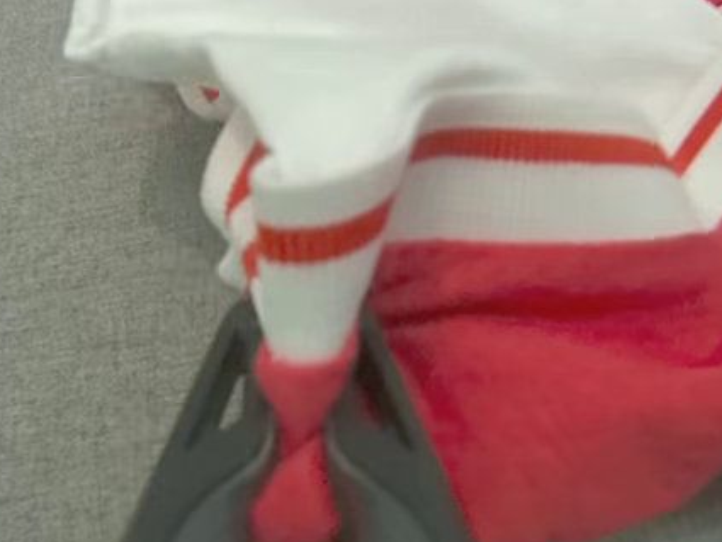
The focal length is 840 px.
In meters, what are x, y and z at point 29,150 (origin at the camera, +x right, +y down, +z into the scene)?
(-0.081, -0.030, 0.196)

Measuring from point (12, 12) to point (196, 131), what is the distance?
8.5 centimetres

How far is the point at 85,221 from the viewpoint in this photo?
0.591 ft

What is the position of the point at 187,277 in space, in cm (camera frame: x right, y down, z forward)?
(-3.6, 0.1, 17.0)

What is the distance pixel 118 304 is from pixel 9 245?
33 mm

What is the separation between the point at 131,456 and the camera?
147 mm

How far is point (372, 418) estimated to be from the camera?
89 mm

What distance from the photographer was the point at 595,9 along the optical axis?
17.6 cm

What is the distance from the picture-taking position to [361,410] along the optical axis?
0.294 ft

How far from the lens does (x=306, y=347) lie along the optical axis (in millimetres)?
90

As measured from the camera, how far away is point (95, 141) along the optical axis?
0.196 meters

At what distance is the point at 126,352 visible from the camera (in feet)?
0.524

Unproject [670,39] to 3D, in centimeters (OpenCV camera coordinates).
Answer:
(6.2, -4.7, 17.4)

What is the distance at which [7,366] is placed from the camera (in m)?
0.159
